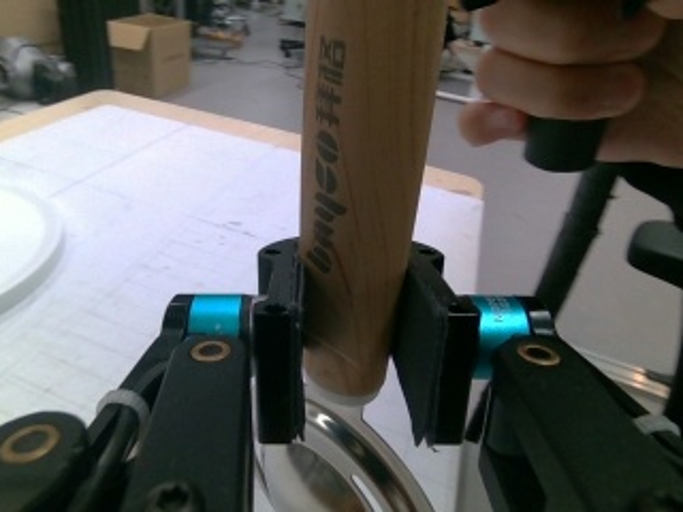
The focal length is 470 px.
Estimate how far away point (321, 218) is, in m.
0.087
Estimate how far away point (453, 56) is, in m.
3.744
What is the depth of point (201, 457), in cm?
5.1
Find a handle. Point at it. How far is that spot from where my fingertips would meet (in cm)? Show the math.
Where the fingertips would meet: at (340, 286), depth ≈ 11.4 cm
Handle: at (374, 37), depth ≈ 7.1 cm
Forward = object depth - fingertip depth = 7.1 - 11.4 = -4.3 cm
Right of the fingertips ≈ 0.2 cm
Down from the fingertips ≈ -4.1 cm
Distance = sqrt(forward^2 + right^2 + down^2) = sqrt((-4.3)^2 + 0.2^2 + (-4.1)^2) = 5.9 cm
